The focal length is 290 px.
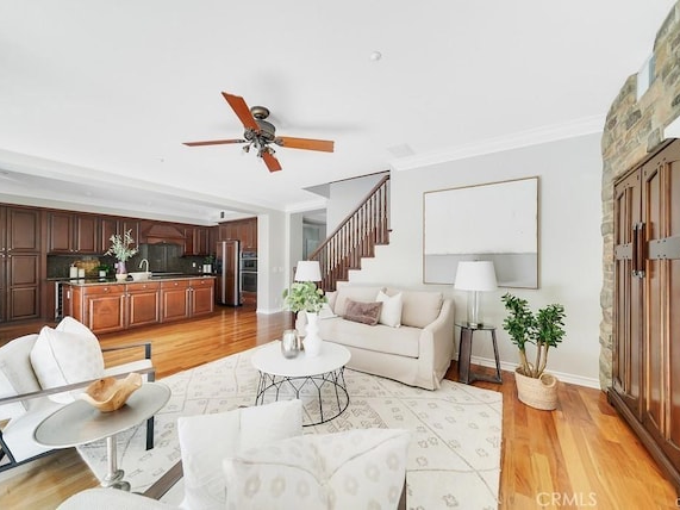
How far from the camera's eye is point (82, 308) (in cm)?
453

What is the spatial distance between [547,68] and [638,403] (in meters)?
2.49

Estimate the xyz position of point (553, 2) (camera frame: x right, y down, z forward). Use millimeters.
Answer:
(1153, -1367, 1620)

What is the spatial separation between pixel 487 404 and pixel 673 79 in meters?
2.60

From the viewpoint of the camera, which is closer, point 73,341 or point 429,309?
point 73,341

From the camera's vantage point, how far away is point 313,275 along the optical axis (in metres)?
4.41

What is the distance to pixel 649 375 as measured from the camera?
6.62 feet

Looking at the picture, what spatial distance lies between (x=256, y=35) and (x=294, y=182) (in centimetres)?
334

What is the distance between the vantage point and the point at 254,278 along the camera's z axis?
7.47m

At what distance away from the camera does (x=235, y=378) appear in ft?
10.3

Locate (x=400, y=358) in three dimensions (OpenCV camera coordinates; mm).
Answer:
(621, 1067, 3043)

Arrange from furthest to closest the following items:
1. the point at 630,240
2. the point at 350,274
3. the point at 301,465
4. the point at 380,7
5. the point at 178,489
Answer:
the point at 350,274
the point at 630,240
the point at 380,7
the point at 178,489
the point at 301,465

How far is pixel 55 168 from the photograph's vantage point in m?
3.58

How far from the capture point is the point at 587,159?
3.07 metres

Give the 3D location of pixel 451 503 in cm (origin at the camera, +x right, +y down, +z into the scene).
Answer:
(60, 134, 159)

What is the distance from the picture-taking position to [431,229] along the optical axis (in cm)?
394

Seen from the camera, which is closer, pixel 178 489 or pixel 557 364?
pixel 178 489

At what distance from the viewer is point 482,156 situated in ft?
11.8

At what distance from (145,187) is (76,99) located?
2212mm

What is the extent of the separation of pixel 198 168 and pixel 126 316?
300 centimetres

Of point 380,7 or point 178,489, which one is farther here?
point 380,7

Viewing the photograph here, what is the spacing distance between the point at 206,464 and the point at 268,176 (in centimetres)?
436

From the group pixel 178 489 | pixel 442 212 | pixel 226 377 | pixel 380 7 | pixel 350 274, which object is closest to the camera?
pixel 178 489
